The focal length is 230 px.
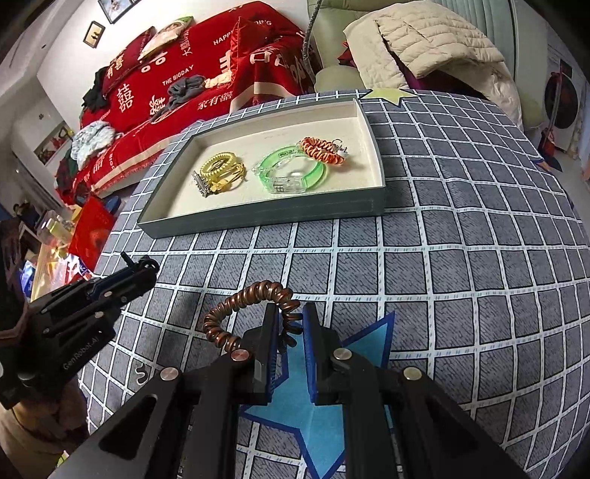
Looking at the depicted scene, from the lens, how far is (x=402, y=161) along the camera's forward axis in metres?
0.237

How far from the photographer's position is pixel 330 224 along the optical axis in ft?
0.692

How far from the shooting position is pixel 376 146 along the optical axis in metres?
0.213

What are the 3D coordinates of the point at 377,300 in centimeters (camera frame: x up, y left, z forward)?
(-4.5, -6.2, 16.0)

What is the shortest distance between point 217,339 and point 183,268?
0.454 ft

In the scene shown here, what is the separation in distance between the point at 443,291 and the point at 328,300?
0.092m

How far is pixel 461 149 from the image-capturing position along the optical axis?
0.228 metres

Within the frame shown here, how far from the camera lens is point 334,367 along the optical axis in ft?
0.226

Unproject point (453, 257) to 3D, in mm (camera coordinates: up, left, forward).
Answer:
(-13, -132, 159)

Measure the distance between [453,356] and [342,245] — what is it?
12.9 centimetres

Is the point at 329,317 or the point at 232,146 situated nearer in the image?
the point at 329,317

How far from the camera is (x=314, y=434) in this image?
0.374 feet

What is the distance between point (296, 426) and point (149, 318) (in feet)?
0.603

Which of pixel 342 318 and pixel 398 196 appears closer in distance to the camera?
pixel 342 318

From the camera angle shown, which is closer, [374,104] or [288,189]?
[288,189]

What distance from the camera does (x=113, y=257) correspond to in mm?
285

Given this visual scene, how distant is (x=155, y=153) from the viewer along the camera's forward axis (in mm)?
1137
